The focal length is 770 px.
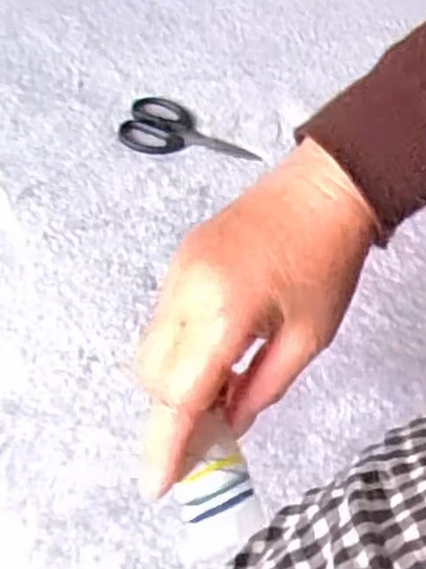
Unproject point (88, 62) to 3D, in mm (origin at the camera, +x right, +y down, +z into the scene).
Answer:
(-114, -202, 694)

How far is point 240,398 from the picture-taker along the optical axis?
347 mm

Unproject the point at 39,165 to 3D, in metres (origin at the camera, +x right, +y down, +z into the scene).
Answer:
(-0.136, -0.095, 0.613)

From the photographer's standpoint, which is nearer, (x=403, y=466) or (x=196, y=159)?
(x=403, y=466)

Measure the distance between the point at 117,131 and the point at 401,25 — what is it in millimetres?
313

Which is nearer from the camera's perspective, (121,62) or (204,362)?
(204,362)

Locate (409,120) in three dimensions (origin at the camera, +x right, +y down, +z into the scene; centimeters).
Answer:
(8.2, -6.8, 31.2)

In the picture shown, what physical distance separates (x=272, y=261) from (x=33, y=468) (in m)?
0.236

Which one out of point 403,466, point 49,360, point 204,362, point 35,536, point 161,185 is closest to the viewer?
point 204,362

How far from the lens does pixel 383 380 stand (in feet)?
1.724

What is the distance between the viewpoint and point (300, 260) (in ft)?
1.011

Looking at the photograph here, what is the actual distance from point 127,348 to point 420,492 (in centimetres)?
22.3

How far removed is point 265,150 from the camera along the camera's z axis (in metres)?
0.647

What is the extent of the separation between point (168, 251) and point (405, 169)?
283mm

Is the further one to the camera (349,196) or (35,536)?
(35,536)

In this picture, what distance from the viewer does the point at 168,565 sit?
0.448 meters

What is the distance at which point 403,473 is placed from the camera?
1.266 ft

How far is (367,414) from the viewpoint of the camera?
51.0 cm

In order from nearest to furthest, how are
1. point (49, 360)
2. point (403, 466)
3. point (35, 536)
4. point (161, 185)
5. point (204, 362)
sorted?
point (204, 362)
point (403, 466)
point (35, 536)
point (49, 360)
point (161, 185)

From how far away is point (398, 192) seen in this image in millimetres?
321

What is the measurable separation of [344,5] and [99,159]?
31.1 centimetres

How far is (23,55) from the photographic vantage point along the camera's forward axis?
690 mm

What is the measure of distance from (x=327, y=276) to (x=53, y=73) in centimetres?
45.4
